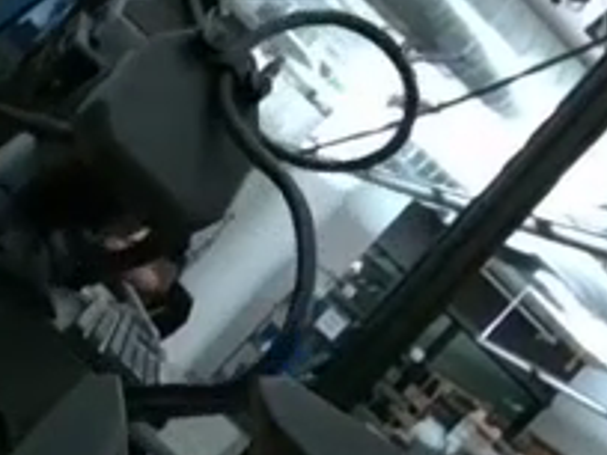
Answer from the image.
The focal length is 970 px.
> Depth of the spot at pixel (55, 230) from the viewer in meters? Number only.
0.33
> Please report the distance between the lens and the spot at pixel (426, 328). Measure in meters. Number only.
0.86
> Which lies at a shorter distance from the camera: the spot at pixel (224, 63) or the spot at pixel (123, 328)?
spot at pixel (224, 63)
